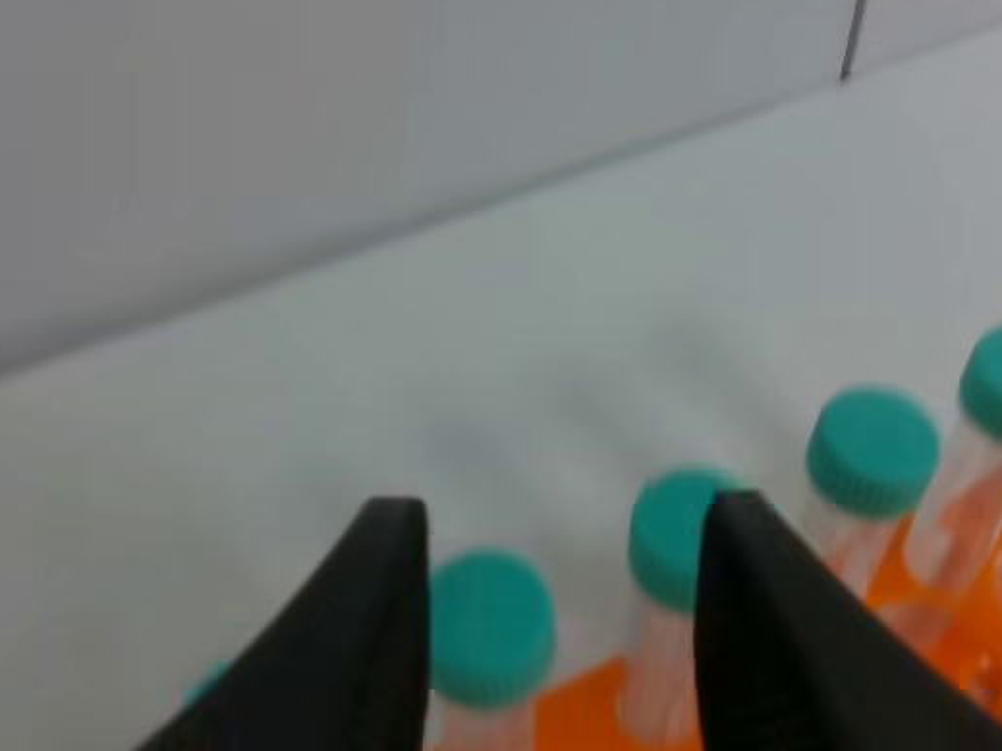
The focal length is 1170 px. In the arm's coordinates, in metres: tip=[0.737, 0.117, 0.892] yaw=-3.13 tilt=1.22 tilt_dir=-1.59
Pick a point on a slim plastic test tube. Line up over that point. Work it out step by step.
Slim plastic test tube: pixel (487, 643)
Where the gripper would land: below the picture
Offset right in the picture: about -0.007 m
Offset up in the picture: about 0.025 m
Picture right, in the arm's axes = (cos(yaw), sin(yaw)) = (cos(-3.13), sin(-3.13)) = (-1.000, -0.012)
Picture up, in the arm's axes = (-sin(yaw), cos(yaw)) = (0.012, -1.000)
Move = offset right * picture right + offset up * picture up = -0.007 * (-1.000, -0.012) + 0.025 * (0.012, -1.000) = (0.007, -0.025) m
Target = tip + move = (0.737, 0.117) + (0.007, -0.025) = (0.744, 0.092) m
Length of the move = sqrt(0.007^2 + (-0.025)^2) = 0.026 m
Lined up before moving (within 0.02 m)? 0.026 >= 0.02, so no
